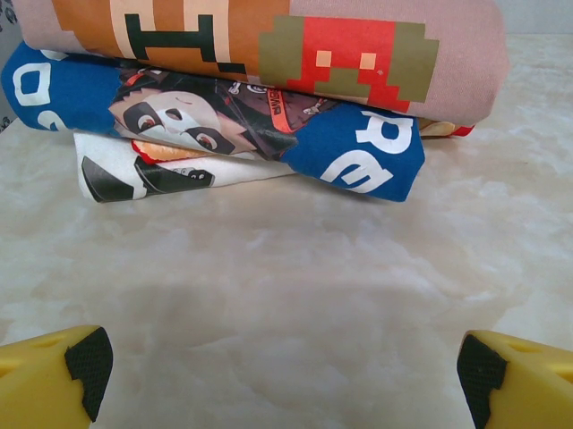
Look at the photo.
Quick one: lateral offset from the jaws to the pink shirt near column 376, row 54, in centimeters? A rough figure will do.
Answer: 4 cm to the right
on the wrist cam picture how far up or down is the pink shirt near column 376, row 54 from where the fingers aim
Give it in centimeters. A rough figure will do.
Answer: 7 cm up
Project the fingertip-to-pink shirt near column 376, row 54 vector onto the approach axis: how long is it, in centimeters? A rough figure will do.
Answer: 11 cm
